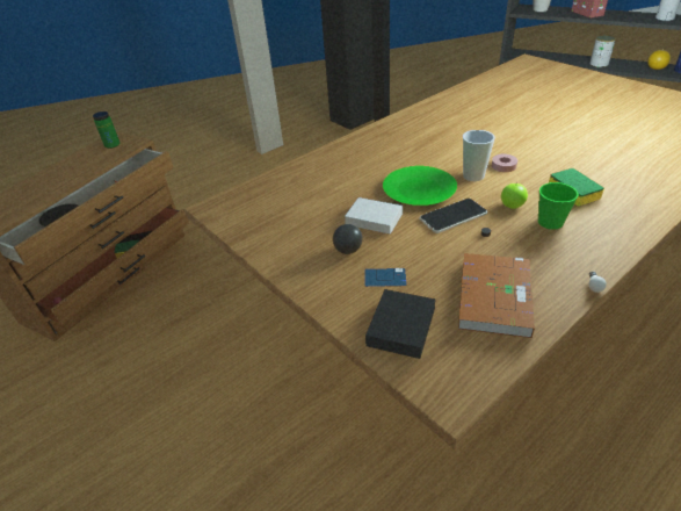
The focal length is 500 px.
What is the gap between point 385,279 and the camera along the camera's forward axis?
1.031 m

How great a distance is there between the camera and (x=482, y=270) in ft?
3.267

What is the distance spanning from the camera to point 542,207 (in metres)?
1.102

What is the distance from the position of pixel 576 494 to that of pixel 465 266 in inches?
32.13

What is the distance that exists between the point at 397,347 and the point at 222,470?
885 mm

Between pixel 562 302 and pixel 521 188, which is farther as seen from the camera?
pixel 521 188

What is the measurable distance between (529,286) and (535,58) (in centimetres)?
136.5

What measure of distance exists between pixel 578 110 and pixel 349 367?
112.8cm

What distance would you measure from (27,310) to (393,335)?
158.0 centimetres

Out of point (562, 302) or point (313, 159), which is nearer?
point (562, 302)

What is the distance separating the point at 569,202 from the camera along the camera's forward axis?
1.064m

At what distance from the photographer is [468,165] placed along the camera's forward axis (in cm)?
127.6

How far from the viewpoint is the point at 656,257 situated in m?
2.053

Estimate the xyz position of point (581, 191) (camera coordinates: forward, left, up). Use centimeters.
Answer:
(117.6, -57.6, 15.3)

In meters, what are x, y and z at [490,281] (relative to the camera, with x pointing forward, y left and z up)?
(0.968, -0.295, -0.051)

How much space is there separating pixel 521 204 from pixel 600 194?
0.653 feet

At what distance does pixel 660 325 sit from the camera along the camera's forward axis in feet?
5.817

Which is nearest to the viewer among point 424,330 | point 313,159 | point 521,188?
point 424,330

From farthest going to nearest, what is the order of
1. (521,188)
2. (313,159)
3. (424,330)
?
(313,159)
(521,188)
(424,330)

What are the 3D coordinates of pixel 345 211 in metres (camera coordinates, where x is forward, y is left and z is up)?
(1.231, -0.013, 0.108)

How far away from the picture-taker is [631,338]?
5.701ft

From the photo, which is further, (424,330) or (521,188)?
(521,188)

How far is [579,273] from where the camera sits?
1.008 m
